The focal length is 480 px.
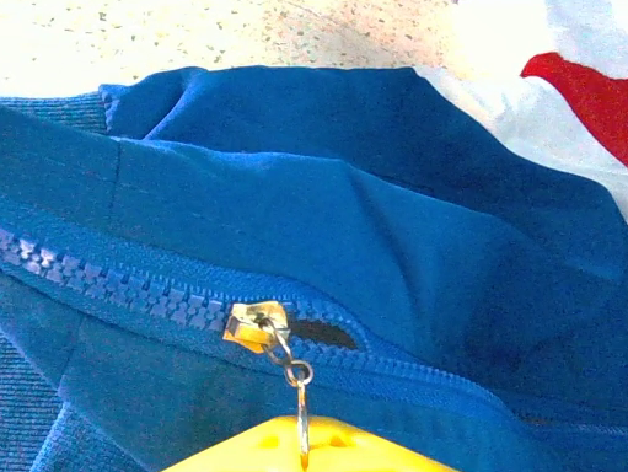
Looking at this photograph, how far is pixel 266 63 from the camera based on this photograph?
253mm

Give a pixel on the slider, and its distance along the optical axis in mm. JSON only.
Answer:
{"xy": [256, 325], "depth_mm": 88}

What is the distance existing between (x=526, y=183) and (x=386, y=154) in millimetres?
66

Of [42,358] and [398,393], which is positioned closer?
[42,358]

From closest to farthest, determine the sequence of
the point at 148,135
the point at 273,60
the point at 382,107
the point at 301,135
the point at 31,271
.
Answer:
1. the point at 31,271
2. the point at 148,135
3. the point at 301,135
4. the point at 382,107
5. the point at 273,60

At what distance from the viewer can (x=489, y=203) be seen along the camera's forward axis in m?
0.22

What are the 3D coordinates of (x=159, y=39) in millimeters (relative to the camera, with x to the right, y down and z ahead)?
(-76, -96, 239)

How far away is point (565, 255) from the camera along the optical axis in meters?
0.21

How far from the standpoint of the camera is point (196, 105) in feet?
0.60

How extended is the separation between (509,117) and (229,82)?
0.444ft

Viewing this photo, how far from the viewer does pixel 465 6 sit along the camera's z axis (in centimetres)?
31.7

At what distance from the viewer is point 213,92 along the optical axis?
0.19 m

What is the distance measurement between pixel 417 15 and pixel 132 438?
289mm

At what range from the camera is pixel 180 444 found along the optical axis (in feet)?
0.30

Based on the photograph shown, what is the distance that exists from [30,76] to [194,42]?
0.08m

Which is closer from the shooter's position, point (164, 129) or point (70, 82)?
point (164, 129)

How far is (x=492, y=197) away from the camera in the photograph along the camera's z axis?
21.9 centimetres

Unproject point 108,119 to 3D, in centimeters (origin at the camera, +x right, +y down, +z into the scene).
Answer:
(-7.3, -4.1, 17.0)
